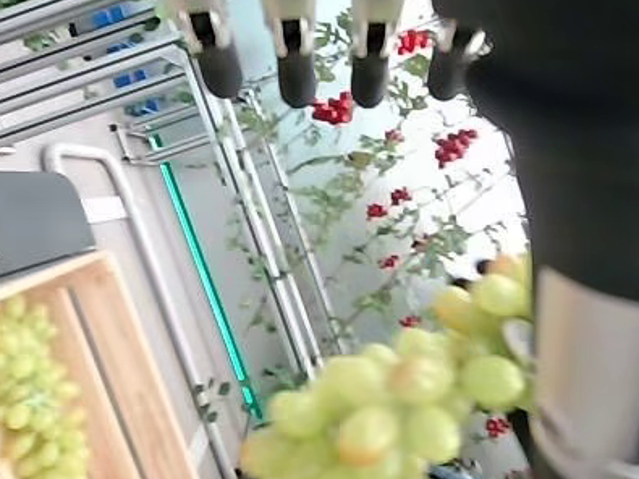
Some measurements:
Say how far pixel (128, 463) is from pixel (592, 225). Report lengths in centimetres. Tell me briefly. 60.6 centimetres
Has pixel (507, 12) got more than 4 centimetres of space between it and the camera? yes
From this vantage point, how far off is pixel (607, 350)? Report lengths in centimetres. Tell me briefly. About 8.8 centimetres.
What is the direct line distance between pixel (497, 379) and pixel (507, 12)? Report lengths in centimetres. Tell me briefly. Approximately 14.7 centimetres.
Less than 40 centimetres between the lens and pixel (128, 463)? no
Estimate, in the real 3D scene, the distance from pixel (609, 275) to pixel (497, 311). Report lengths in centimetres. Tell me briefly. Straight line: 12.0 centimetres.
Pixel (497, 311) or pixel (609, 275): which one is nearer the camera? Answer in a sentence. It's pixel (609, 275).
